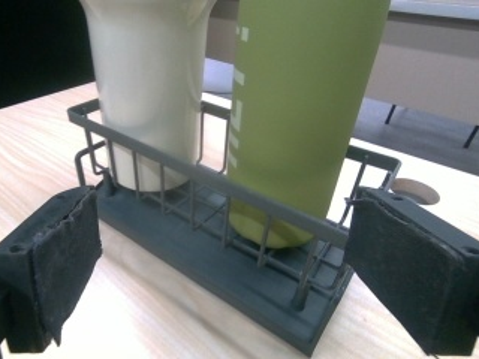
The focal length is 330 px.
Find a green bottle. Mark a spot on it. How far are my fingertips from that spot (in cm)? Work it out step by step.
Where the fingertips would meet: pixel (218, 198), depth: about 11.2 cm
Green bottle: pixel (309, 41), depth: about 13.9 cm
Forward = object depth - fingertip depth = 13.9 - 11.2 = 2.7 cm
Right of the fingertips: about 4.1 cm
Down from the fingertips: about -6.6 cm
Straight-line distance = sqrt(forward^2 + right^2 + down^2) = sqrt(2.7^2 + 4.1^2 + (-6.6)^2) = 8.2 cm
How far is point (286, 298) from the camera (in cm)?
21.9
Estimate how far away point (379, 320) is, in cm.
22.7
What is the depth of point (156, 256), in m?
0.270
